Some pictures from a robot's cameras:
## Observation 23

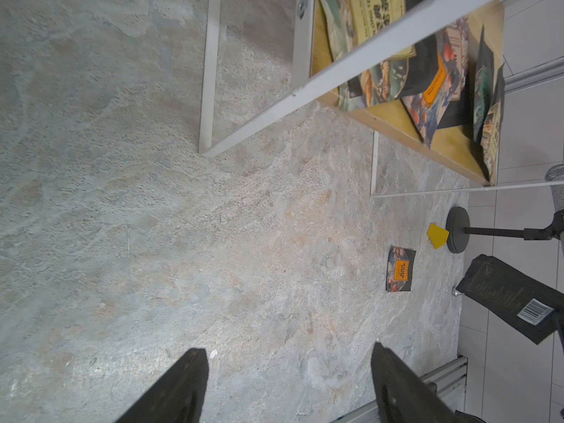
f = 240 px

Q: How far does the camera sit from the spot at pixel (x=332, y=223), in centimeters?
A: That's 34.2 centimetres.
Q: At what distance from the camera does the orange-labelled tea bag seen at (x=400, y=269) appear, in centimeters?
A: Depth: 44.0 centimetres.
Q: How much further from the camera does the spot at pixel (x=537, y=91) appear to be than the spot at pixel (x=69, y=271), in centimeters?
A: Roughly 40.6 centimetres.
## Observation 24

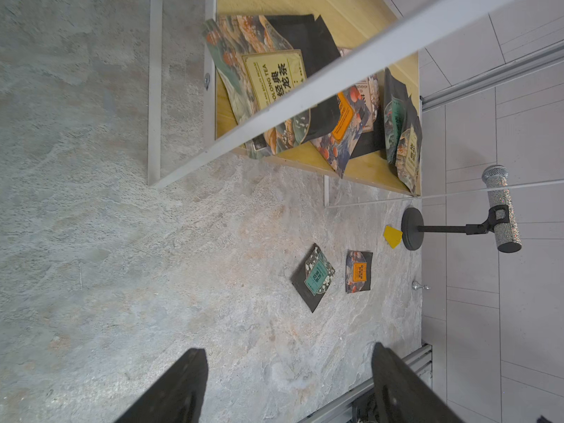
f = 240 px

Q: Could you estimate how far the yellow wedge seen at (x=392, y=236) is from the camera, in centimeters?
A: 56.2 centimetres or so.
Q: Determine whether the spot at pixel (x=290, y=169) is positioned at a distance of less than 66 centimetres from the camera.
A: yes
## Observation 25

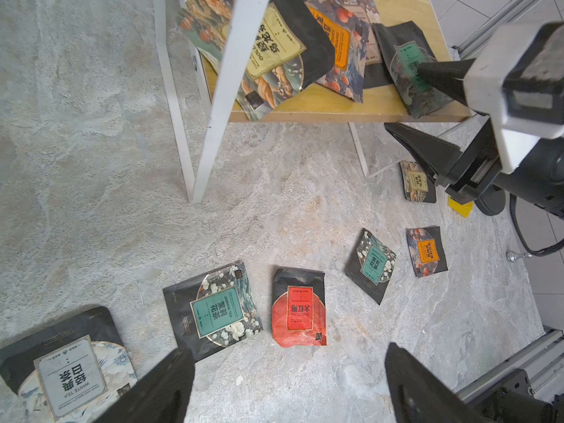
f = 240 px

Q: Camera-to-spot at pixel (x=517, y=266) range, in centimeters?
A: About 51.9 centimetres from the camera.
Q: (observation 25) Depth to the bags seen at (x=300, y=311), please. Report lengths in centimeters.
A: Around 29.1 centimetres.
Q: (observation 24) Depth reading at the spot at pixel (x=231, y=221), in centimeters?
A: Roughly 31.4 centimetres.
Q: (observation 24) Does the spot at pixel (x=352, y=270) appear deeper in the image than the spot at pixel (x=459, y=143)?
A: no
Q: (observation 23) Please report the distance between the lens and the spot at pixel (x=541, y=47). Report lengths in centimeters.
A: Approximately 52.6 centimetres.
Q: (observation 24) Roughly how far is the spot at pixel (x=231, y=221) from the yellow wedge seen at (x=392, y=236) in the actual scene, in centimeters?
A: Straight line: 41.9 centimetres.
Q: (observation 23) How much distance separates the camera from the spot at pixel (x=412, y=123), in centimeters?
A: It's 16.1 centimetres away.
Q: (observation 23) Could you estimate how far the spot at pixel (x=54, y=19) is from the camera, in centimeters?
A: Approximately 18.5 centimetres.
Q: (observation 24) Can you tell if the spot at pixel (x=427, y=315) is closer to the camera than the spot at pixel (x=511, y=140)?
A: no
